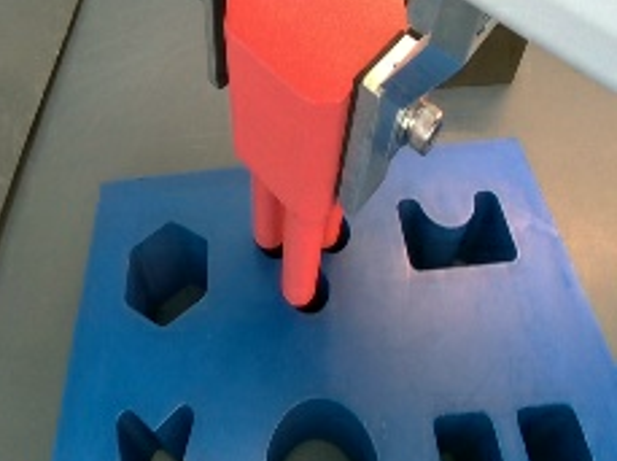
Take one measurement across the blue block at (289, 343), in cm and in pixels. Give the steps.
Real size ≈ 22.5 cm
Endpoints: (74, 343), (602, 343)
Size in pixels = 602 − 74 = 528 px
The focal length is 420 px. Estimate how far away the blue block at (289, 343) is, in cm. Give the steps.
Distance = focal length × real size ÷ size in pixels = 420 × 22.5 ÷ 528 = 17.9 cm
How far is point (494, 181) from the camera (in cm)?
21.3
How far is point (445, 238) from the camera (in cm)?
20.8
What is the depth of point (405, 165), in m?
0.222
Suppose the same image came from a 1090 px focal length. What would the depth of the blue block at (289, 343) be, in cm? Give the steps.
Distance = focal length × real size ÷ size in pixels = 1090 × 22.5 ÷ 528 = 46.4 cm
